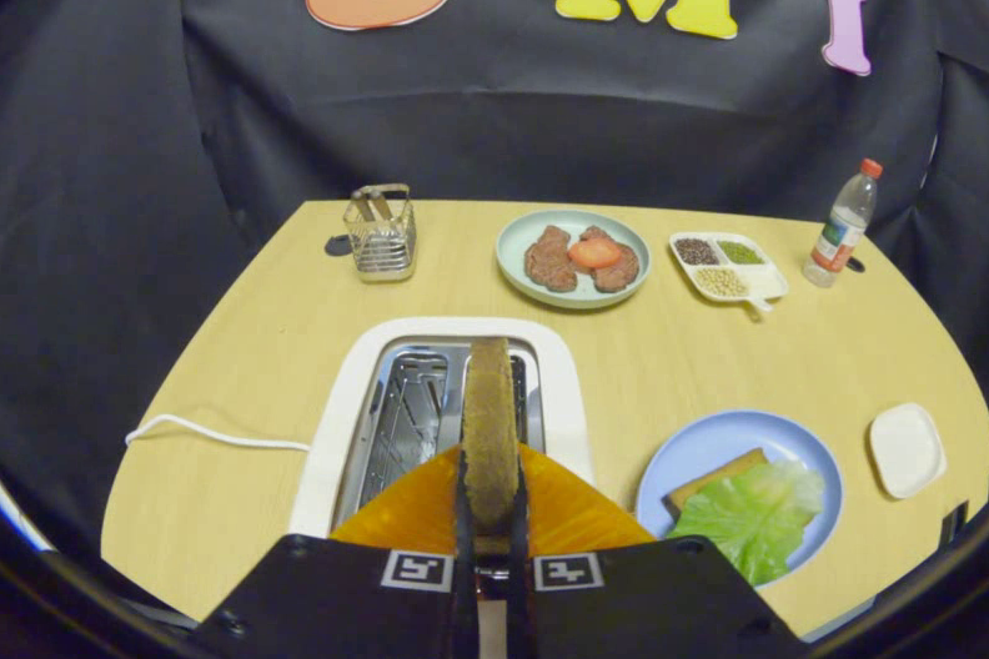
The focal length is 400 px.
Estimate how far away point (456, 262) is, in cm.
53.3
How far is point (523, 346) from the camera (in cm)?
20.4
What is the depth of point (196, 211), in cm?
60.1
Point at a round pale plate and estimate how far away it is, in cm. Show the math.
Position in the image: (572, 219)
Edge pixels: (497, 259), (651, 259)
Span in the image = 651 − 497 = 154 px
Real span ≈ 20.5 cm
Depth = focal length × real span ÷ span in the image = 400 × 20.5 ÷ 154 = 53.2 cm
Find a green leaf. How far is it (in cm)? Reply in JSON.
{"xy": [754, 509], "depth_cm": 21.8}
